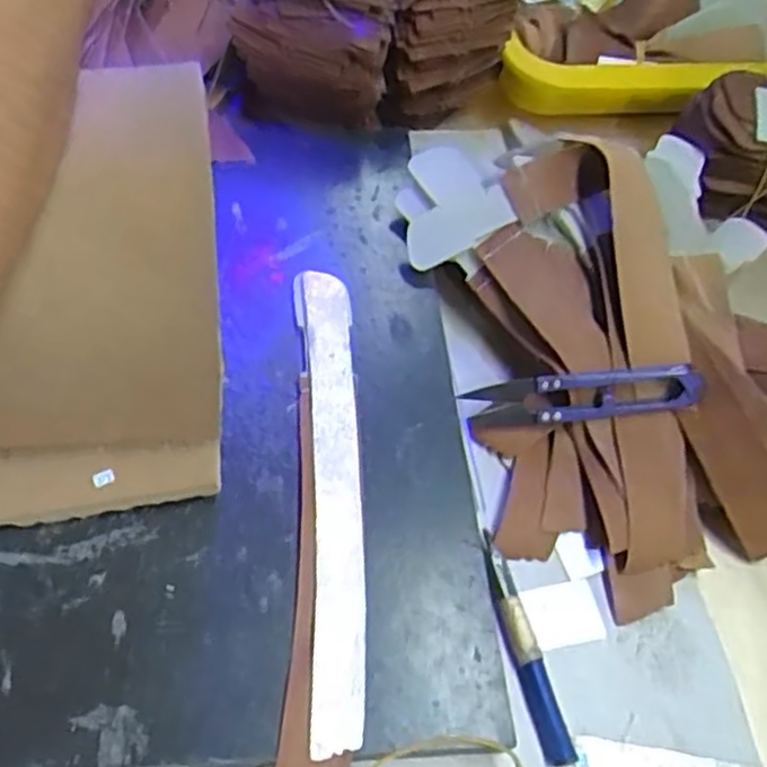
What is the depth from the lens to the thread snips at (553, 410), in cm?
33.2
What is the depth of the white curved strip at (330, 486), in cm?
30.4
